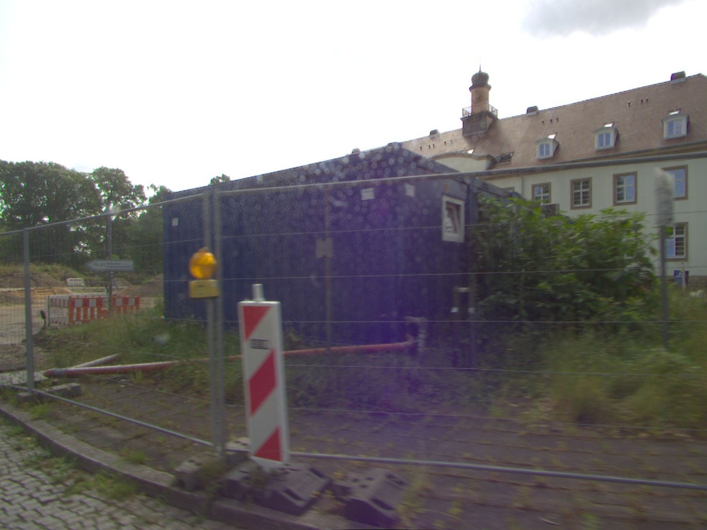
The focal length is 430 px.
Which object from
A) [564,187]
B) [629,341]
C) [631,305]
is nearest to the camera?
[629,341]

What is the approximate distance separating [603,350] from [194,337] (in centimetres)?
569

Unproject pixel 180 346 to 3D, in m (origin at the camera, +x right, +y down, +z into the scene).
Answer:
(-2.53, 1.15, 6.53)

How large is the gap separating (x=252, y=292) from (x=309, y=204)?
1940 mm

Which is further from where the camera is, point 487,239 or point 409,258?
point 487,239

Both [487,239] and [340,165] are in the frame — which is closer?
[340,165]

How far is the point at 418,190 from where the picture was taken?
20.4 feet

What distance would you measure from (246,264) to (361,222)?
2.67 meters

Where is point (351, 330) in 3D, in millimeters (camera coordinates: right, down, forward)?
(-27, 907, 6272)

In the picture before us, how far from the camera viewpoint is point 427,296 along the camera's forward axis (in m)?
6.37

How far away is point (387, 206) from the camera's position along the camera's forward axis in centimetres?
585

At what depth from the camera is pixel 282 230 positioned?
7.25m

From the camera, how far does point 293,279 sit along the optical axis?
23.2ft

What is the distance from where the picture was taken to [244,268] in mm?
7887

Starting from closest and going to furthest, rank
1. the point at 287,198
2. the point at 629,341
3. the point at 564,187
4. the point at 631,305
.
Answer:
the point at 629,341 < the point at 631,305 < the point at 287,198 < the point at 564,187

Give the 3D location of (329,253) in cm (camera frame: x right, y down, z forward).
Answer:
(-29, -13, 528)

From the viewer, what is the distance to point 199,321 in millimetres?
8031

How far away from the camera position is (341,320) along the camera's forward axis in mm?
6423

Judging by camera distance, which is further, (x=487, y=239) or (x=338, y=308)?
(x=487, y=239)

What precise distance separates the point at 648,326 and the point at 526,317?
154cm

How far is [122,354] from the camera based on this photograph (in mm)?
7218

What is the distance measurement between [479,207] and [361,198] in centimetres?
283

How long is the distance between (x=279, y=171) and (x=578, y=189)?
3161 centimetres
